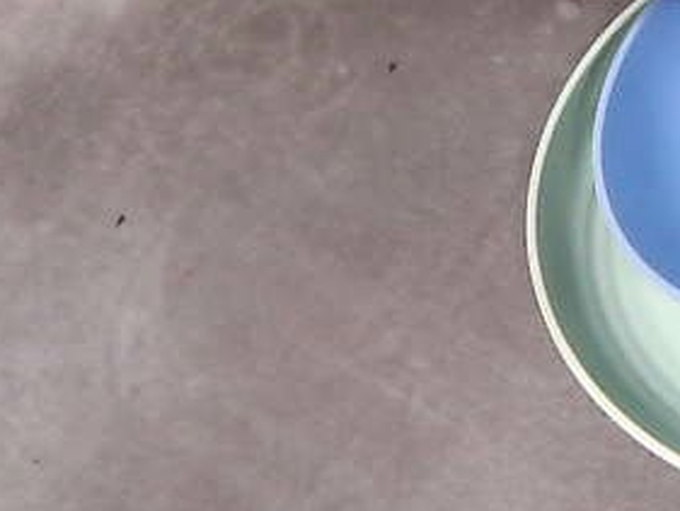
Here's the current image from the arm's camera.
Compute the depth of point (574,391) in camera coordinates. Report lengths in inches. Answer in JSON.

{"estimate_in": 13.1}

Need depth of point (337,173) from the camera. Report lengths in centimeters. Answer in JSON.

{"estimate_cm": 41.0}

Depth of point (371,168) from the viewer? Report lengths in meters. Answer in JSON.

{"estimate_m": 0.405}

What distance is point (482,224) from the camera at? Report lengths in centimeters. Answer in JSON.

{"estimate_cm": 37.6}

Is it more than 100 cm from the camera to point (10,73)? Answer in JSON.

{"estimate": false}

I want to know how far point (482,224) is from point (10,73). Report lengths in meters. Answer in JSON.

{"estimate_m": 0.242}

